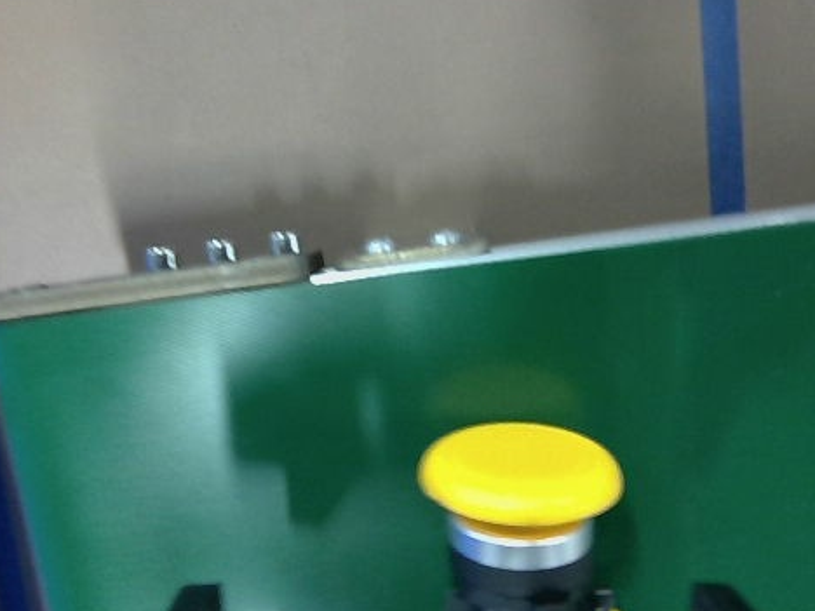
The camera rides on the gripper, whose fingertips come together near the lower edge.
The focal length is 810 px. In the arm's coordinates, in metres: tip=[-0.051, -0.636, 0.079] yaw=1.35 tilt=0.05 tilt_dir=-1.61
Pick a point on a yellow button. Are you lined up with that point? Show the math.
Yellow button: pixel (526, 477)
Spot straight below the gripper: (463, 581)
Gap right in the picture ≈ 0.013 m
Gap up in the picture ≈ 0.023 m
Picture right, in the arm's axes = (cos(yaw), sin(yaw)) = (cos(1.35), sin(1.35)) = (0.219, 0.976)
Picture up, in the arm's axes = (-sin(yaw), cos(yaw)) = (-0.976, 0.219)
Move = gap right × picture right + gap up × picture up = 0.013 × (0.219, 0.976) + 0.023 × (-0.976, 0.219) = (-0.020, 0.018) m
Target = tip + move = (-0.051, -0.636) + (-0.020, 0.018) = (-0.071, -0.618) m
Length of the move = √((-0.020)² + 0.018²) = 0.027 m
Lined up (within 0.02 m)? 0.027 ≥ 0.02, so no
